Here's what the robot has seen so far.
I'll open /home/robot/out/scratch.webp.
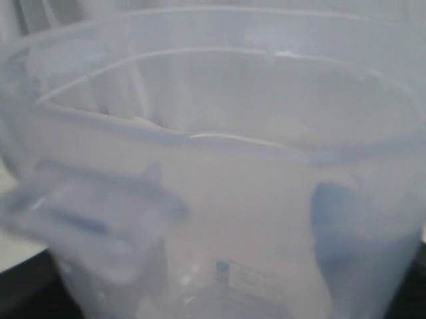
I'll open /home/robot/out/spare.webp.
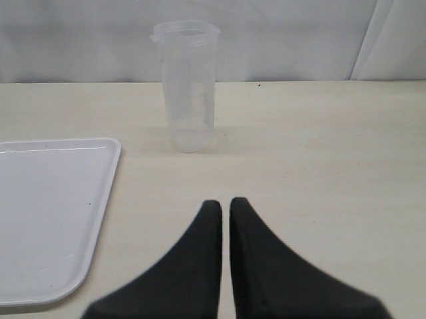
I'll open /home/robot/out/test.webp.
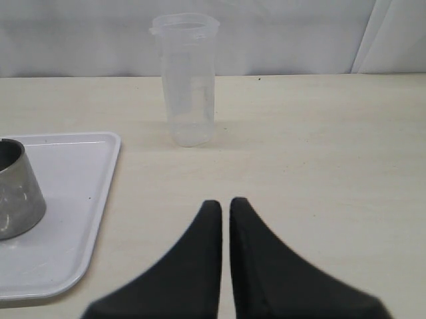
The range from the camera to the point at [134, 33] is 0.67 meters.
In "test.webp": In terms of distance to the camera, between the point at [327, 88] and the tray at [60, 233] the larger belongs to the point at [327, 88].
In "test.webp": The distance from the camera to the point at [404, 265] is 0.33 meters.
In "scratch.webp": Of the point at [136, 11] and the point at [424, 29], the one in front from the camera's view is the point at [424, 29].
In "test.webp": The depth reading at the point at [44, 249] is 0.34 meters.
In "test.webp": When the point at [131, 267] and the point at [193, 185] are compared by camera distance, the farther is the point at [193, 185].
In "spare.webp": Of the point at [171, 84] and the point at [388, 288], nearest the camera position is the point at [388, 288].
